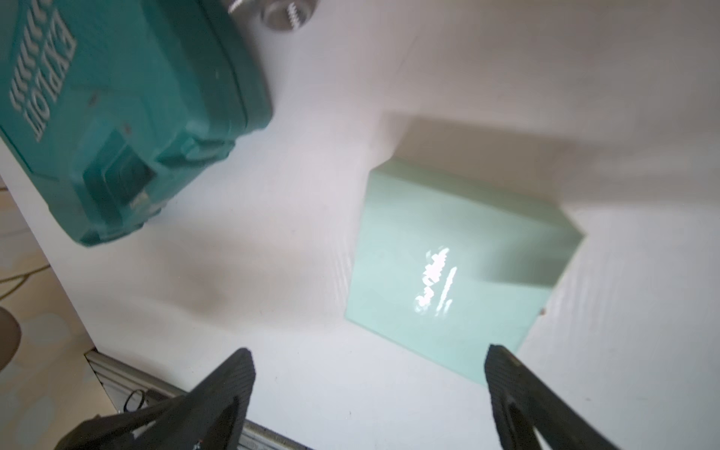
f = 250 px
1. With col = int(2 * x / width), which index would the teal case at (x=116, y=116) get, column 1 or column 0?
column 0
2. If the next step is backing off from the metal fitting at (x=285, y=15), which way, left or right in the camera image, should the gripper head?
right
